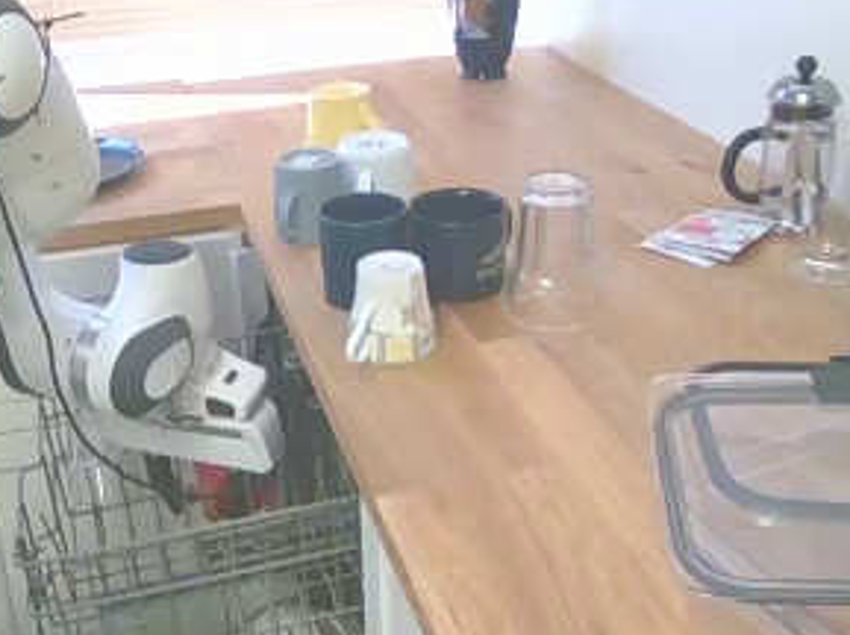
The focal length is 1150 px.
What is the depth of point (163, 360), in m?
1.04
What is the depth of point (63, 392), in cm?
105.6
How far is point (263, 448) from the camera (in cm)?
116.4
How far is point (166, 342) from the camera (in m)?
1.05
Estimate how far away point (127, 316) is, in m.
1.05
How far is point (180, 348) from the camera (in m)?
1.06
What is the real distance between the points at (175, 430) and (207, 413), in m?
0.07
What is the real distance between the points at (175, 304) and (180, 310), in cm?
0.9
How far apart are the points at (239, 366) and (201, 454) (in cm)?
10.8
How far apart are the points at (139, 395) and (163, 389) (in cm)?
2.5
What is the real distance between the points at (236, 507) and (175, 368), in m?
0.25
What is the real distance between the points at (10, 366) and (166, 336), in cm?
15.0
